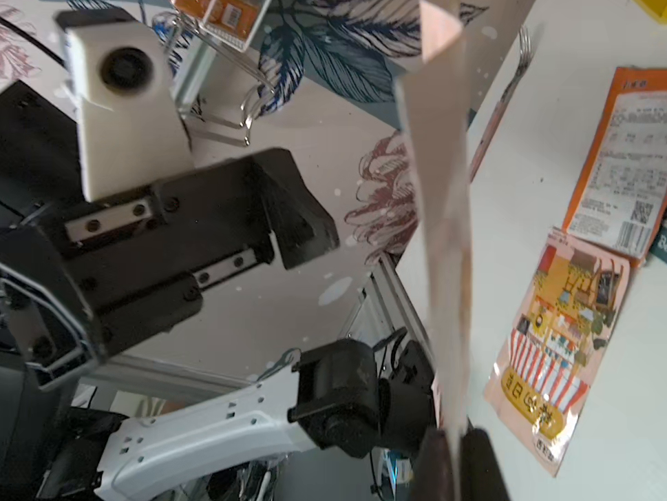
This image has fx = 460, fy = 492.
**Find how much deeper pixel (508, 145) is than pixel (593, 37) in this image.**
99 mm

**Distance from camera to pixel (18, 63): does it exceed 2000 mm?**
no

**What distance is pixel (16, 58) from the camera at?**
646 mm

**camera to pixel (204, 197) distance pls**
274 mm

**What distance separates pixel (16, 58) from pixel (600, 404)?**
730 mm

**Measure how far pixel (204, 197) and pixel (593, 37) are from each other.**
443 mm

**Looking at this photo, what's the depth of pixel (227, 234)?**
290 mm

